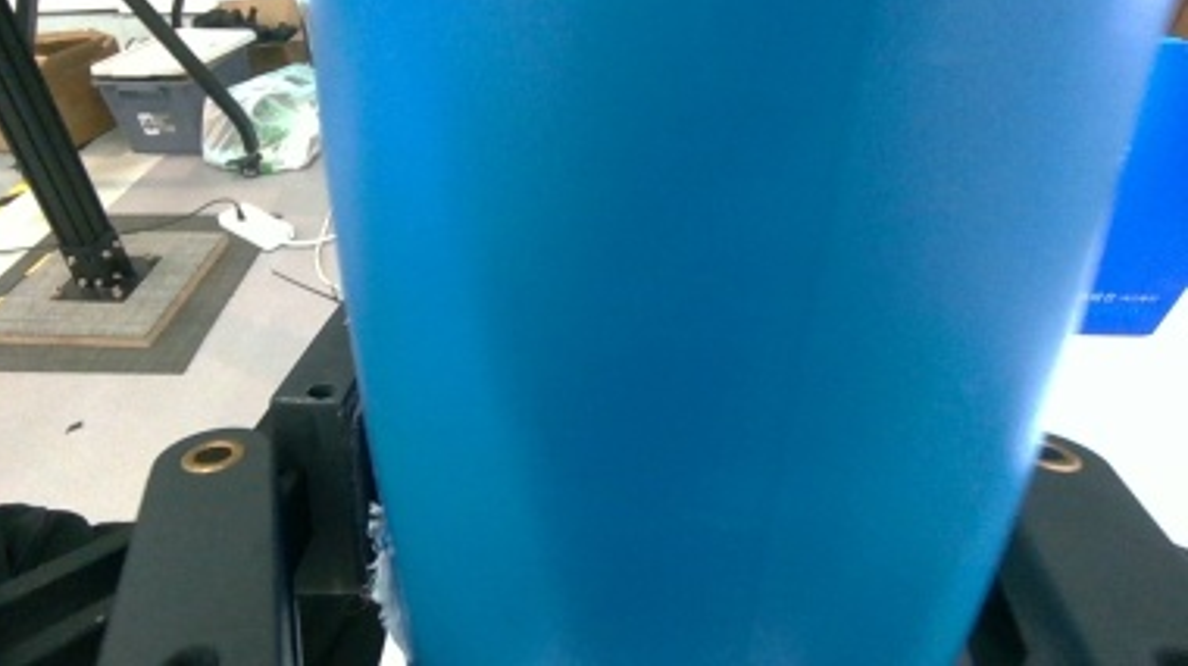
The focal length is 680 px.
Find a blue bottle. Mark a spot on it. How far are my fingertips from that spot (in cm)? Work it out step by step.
Where the fingertips would meet: at (578, 329), depth ≈ 11.2 cm
Blue bottle: at (726, 142), depth ≈ 4.4 cm
Forward = object depth − fingertip depth = 4.4 − 11.2 = -6.8 cm
Right of the fingertips ≈ 0.4 cm
Down from the fingertips ≈ -1.6 cm
Total distance = √(forward² + right² + down²) = √((-6.8)² + 0.4² + (-1.6)²) = 7.0 cm
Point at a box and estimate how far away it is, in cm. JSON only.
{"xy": [70, 48], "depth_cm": 216.1}
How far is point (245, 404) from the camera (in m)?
1.25
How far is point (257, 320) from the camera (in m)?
1.45
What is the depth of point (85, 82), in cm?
218.4
